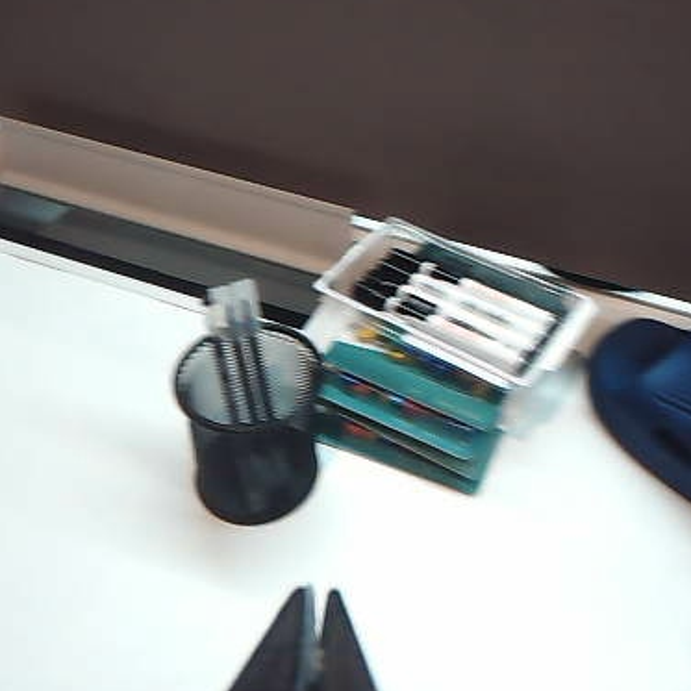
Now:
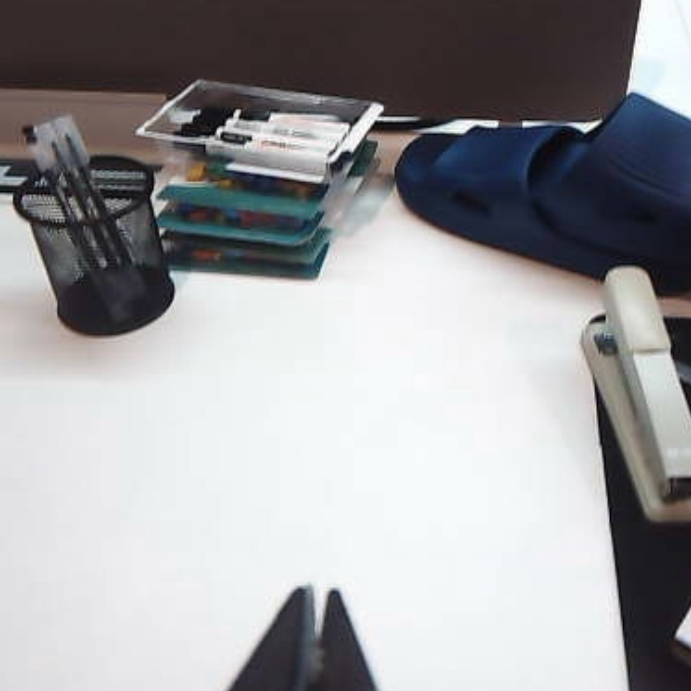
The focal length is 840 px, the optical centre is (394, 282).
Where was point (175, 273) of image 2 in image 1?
[321, 447]
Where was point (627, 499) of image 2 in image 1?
out of view
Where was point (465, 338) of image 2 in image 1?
[641, 638]
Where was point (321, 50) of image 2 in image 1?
[531, 197]
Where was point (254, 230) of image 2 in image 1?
[419, 423]
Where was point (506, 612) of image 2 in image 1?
out of view
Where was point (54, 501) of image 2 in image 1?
out of view
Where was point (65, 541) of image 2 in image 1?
out of view
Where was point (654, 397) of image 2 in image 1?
out of view
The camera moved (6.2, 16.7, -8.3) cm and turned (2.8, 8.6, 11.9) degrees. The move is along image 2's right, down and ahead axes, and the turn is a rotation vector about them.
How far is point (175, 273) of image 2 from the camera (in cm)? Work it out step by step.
In image 1: (321, 447)
Lens distortion: small
Corrected for the turn = (321, 447) rotated by (-2.8, -8.6, -11.9) degrees = (232, 519)
Disparity in y = 519 - 273 = 246 px
Pixels from centre = 519 - 282 = 237 px
Depth = (focal length * move down - pixels from centre * move ahead) / disparity = (840 * 16.7 - 237 * (-8.3)) / 246 = (14028 - (-1967.1)) / 246 = 15995.1 / 246 = 65.0 cm
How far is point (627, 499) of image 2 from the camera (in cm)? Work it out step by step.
In image 1: out of view, so can't triangulate
Estimated depth ≈ 47.0 cm
